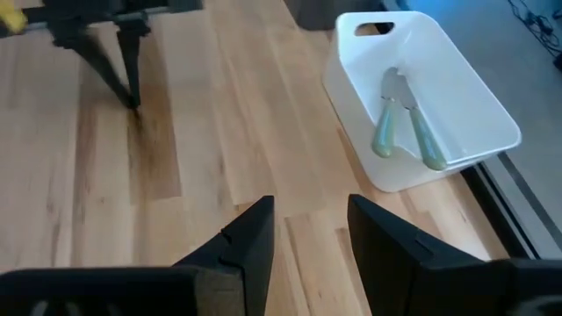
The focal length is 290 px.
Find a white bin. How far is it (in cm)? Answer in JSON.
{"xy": [475, 128], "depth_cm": 31.5}
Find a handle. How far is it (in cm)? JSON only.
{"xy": [432, 154], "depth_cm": 23.5}
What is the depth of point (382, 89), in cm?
38.4
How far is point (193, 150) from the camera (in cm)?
28.7
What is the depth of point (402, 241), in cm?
6.8
